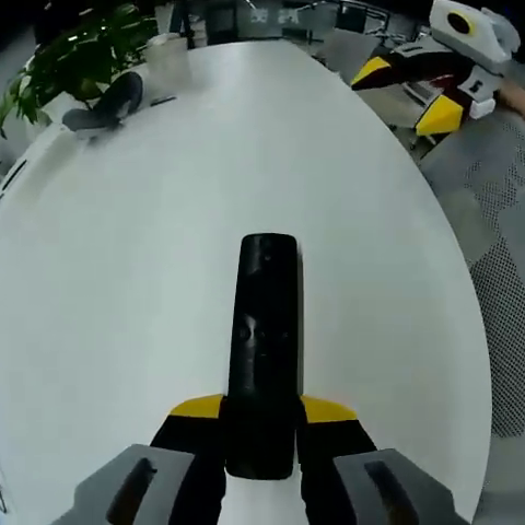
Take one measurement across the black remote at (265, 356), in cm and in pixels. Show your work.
Actual size: about 3.7 cm
Edge pixels: (230, 356), (301, 356)
Apparent size = 301 - 230 = 71 px
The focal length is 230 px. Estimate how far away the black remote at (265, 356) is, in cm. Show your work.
Depth = focal length * actual size / apparent size = 230 * 3.7 / 71 = 12.0 cm
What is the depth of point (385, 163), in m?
0.21
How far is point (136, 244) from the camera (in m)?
0.17
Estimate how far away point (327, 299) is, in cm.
14.9
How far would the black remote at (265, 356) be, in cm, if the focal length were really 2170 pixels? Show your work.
Depth = focal length * actual size / apparent size = 2170 * 3.7 / 71 = 113.1 cm
